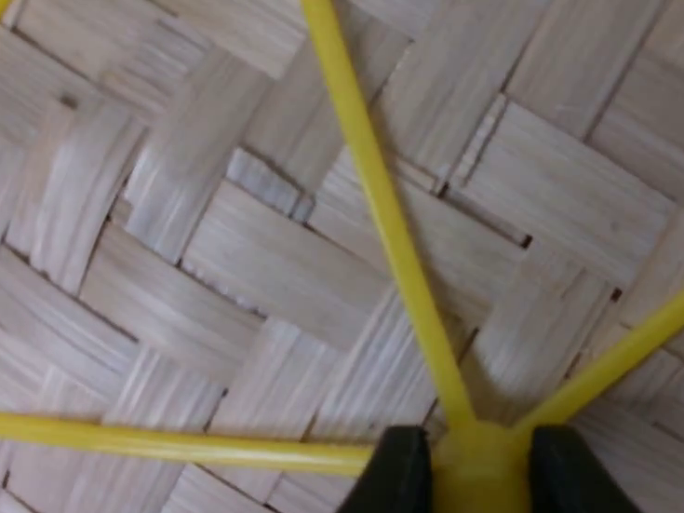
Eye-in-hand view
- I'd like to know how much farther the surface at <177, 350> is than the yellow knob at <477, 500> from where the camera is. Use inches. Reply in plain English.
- Behind the yellow knob at <477, 500>, at a greater camera distance, sits the surface at <177, 350>, by 1.1 inches.
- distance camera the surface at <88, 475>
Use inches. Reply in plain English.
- The surface at <88, 475> lies at roughly 5.5 inches from the camera.
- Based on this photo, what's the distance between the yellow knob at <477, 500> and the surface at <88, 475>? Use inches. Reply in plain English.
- Measured point to point, the yellow knob at <477, 500> and the surface at <88, 475> are 2.6 inches apart.
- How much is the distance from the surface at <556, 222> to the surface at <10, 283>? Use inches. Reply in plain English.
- Going straight from the surface at <556, 222> to the surface at <10, 283> covers 3.3 inches.
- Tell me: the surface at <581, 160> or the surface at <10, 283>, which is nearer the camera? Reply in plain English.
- Of the surface at <581, 160> and the surface at <10, 283>, the one in front from the camera's view is the surface at <581, 160>.
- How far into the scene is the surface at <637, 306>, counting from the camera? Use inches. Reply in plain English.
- The distance between the camera and the surface at <637, 306> comes out to 4.5 inches.
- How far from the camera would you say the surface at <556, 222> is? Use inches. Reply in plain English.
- The distance from the camera to the surface at <556, 222> is 4.6 inches.
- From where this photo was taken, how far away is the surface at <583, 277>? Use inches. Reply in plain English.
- The distance between the lens and the surface at <583, 277> is 4.6 inches.
